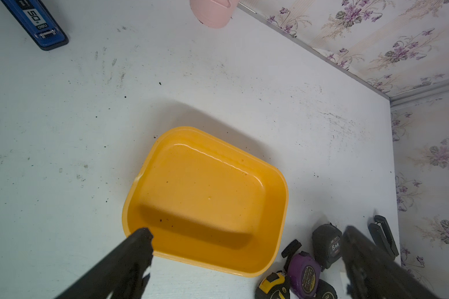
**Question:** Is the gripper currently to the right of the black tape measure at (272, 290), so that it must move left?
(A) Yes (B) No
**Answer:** B

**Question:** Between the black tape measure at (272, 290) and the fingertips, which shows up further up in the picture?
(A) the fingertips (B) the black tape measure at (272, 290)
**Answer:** A

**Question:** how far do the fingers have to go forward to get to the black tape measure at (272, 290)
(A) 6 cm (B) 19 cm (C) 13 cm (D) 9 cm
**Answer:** C

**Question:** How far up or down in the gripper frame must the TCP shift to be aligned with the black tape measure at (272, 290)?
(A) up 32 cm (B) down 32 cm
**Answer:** B

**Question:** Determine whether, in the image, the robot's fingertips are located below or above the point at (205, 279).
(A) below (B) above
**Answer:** B

